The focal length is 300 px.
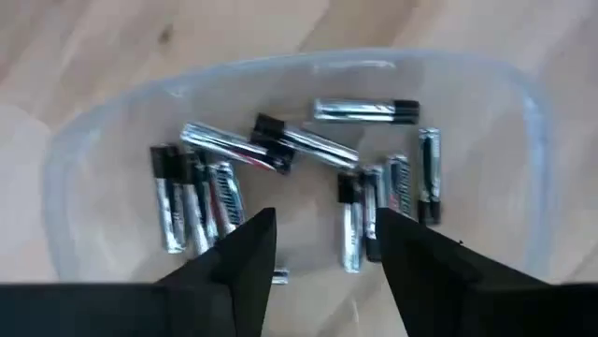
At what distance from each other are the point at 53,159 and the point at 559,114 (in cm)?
25.2

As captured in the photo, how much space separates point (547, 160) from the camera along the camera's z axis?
163mm

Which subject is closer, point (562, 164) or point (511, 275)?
point (511, 275)

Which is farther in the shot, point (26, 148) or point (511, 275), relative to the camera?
point (26, 148)

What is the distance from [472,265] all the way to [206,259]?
0.191ft

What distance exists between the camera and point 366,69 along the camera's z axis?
146 mm

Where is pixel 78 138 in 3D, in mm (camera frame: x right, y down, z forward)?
(-101, -15, 136)

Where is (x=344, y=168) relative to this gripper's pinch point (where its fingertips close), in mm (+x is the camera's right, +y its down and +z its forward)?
(10, -21, 31)

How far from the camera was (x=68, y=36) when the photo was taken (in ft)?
0.425

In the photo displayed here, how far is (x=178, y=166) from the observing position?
136 millimetres

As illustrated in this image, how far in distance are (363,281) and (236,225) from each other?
0.243 ft

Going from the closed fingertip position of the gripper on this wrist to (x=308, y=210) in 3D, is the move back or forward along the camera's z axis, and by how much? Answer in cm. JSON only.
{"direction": "forward", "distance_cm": 4.0}

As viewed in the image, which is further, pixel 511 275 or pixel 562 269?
pixel 562 269

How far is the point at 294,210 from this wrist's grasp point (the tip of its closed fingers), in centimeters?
4.1

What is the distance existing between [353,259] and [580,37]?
16.4 centimetres

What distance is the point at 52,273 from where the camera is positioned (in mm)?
142

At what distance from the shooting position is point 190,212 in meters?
0.138

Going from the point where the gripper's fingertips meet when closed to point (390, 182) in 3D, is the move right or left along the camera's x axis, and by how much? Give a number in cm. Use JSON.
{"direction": "right", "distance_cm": 3.1}

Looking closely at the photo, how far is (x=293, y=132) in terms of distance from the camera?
13.5cm

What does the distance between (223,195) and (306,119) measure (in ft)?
0.170

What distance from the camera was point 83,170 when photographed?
0.138 metres

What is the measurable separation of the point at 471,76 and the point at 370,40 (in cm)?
5.6

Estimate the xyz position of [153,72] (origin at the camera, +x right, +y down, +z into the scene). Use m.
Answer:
(-0.066, -0.045, 0.135)

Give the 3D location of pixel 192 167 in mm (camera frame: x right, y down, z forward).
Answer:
(-49, -2, 134)

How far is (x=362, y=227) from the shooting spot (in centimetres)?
14.0
